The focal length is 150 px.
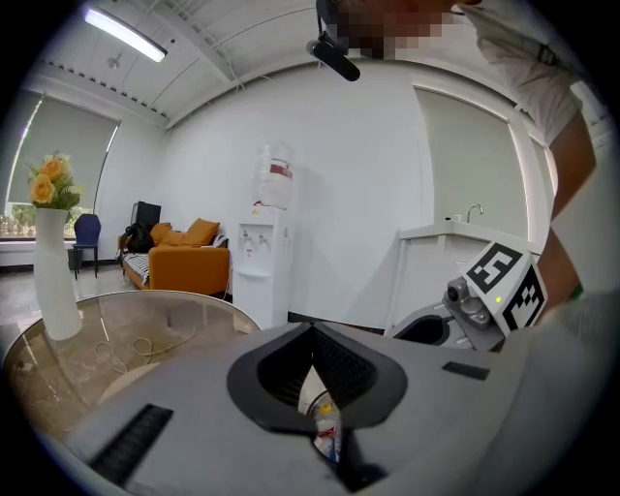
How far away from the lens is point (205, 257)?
1.03 m

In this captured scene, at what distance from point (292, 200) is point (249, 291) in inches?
28.58

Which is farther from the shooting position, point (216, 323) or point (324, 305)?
point (324, 305)

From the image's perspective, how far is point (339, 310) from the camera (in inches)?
40.54

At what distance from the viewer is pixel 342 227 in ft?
3.35

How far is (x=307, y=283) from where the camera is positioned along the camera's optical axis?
1089mm

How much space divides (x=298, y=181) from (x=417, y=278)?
3.434ft

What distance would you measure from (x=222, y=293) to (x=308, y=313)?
0.83 meters

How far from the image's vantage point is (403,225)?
910 mm

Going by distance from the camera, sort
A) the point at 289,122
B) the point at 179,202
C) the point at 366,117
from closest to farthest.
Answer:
the point at 366,117
the point at 289,122
the point at 179,202

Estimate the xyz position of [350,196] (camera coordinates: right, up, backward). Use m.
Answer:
(0.287, 0.373, -1.006)

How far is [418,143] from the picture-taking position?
85.4 cm

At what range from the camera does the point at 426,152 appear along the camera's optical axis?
33.01 inches

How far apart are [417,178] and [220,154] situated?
1.97 metres

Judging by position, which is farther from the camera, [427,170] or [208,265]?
[208,265]

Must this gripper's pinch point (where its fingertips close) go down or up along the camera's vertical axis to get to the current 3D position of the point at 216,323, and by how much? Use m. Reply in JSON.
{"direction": "down", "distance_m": 0.191}

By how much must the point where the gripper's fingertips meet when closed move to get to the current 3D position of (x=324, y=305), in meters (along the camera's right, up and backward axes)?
(0.094, -0.387, -0.949)

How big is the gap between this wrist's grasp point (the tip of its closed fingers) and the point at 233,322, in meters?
0.39

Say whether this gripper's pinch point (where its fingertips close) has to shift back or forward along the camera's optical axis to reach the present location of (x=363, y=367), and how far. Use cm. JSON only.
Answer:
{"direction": "back", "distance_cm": 5.2}

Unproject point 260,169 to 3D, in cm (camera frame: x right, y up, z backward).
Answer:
(-33.4, 52.1, -87.2)

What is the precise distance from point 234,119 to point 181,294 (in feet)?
6.66

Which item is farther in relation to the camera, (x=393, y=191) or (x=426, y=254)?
(x=393, y=191)

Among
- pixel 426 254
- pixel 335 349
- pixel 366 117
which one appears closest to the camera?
pixel 335 349

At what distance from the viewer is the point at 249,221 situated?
0.83 metres

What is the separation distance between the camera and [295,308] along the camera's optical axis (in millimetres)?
1113

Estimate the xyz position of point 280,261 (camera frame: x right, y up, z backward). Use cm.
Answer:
(-18.4, -8.3, -88.2)

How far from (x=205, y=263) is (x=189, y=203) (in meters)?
1.07
